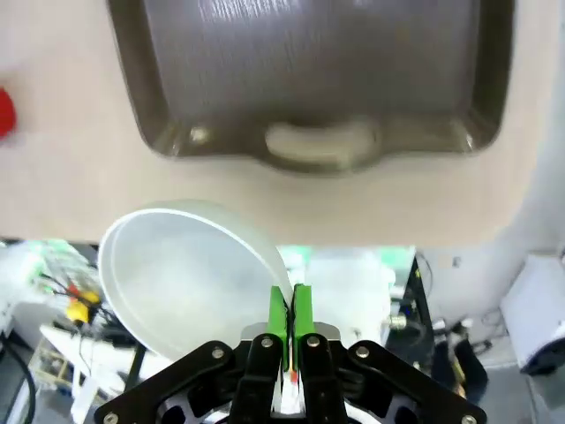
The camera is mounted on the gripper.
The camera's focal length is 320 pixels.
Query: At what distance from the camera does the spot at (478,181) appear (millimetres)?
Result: ~265 mm
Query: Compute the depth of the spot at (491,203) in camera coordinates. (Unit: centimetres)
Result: ~27.9 cm
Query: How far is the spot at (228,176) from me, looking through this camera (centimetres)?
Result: ~29.4 cm
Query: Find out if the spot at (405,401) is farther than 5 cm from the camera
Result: yes
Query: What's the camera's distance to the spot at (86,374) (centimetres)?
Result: ~89.8 cm
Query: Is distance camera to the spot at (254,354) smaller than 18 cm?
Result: yes
